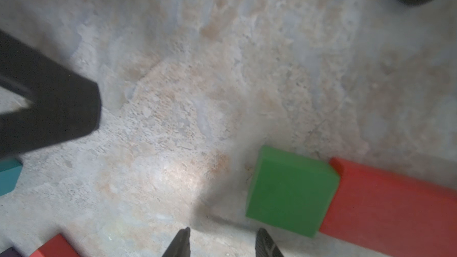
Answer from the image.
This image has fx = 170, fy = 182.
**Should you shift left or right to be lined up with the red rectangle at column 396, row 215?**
right

